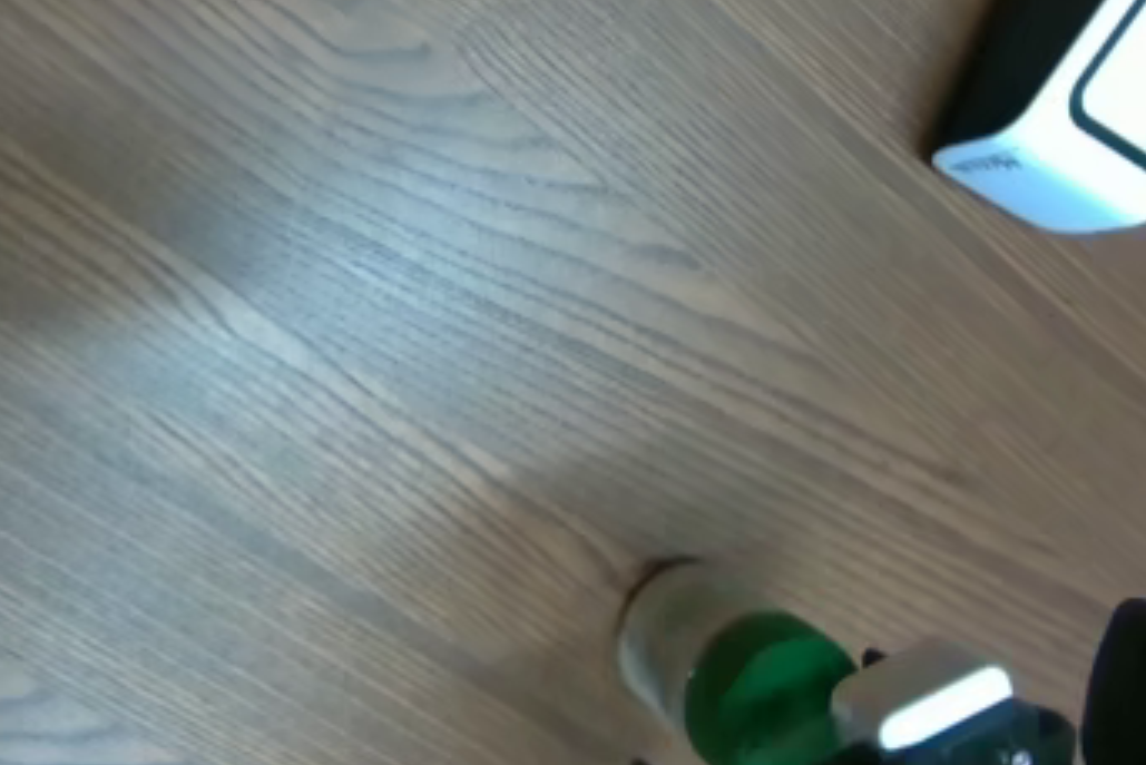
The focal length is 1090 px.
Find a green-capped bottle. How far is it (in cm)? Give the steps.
Pixel: (736, 669)
Opposite edges: (687, 735), (779, 612)
Apparent size = √((779 − 687)² + (735 − 612)²) = 154 px
Physical size ≈ 5.7 cm
Distance = focal length × physical size / apparent size = 1090 × 5.7 / 154 = 40.3 cm
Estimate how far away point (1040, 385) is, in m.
0.528
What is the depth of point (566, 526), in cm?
46.2
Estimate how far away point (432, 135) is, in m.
0.429
